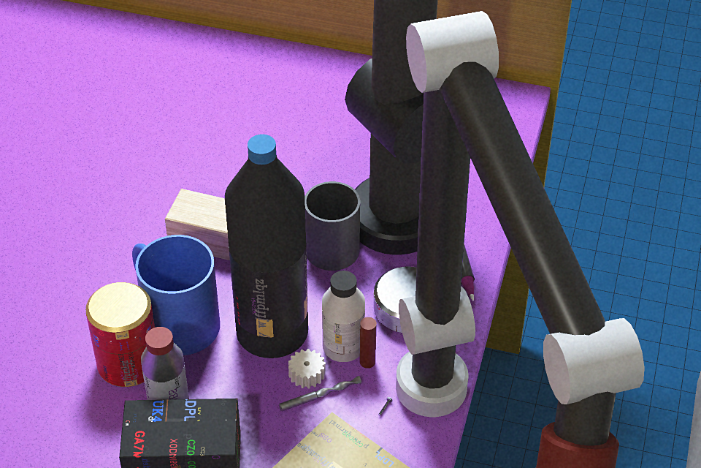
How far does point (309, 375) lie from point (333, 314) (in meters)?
0.080

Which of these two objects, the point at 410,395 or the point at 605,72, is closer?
the point at 410,395

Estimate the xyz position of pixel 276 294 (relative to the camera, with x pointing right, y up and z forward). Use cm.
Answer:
(-8.4, -6.8, 162.3)

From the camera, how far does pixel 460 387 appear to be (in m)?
1.637

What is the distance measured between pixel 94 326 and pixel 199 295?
0.125 m

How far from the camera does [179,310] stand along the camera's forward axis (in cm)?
164.9

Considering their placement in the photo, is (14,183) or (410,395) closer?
(410,395)

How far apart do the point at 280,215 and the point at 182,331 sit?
0.229 m

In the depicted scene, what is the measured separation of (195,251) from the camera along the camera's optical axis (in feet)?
5.572

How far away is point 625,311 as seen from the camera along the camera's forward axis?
2.555 meters

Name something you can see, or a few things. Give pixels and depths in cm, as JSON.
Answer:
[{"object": "mug", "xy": [179, 273], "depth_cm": 173.4}, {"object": "bottle", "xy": [163, 366], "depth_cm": 158.0}]

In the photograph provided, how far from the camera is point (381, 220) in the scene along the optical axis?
181.4 centimetres

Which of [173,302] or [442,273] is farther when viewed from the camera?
[173,302]

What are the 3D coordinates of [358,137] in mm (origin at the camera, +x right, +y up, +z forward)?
(12, 133, 1969)

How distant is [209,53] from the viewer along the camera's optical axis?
6.851 ft

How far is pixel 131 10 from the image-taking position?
2147 mm

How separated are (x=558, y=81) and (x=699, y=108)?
0.987m

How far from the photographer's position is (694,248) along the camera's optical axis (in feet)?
8.727
